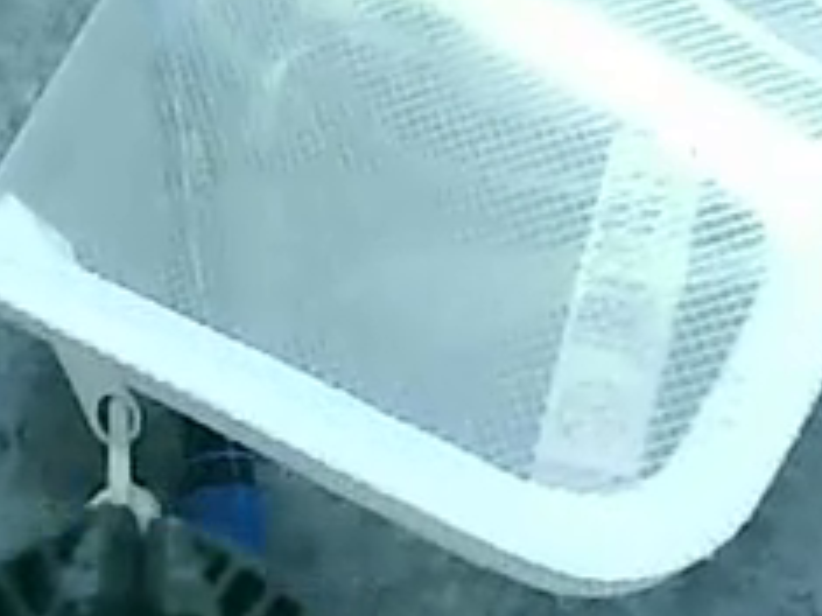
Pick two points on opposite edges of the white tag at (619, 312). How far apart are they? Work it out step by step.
True size ≈ 1.6 cm
Endpoints: (570, 302), (672, 324)
Size in the image = √((672 − 570)² + (324 − 302)²) = 104 px
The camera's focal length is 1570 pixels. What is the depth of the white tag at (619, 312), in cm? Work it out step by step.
Distance from the camera = focal length × true size / size in the image = 1570 × 1.6 / 104 = 24.2 cm
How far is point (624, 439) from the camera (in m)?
0.23
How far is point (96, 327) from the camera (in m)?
0.23
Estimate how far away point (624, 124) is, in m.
0.25
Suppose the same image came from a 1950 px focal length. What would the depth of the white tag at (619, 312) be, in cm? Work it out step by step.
Distance from the camera = focal length × true size / size in the image = 1950 × 1.6 / 104 = 30.0 cm
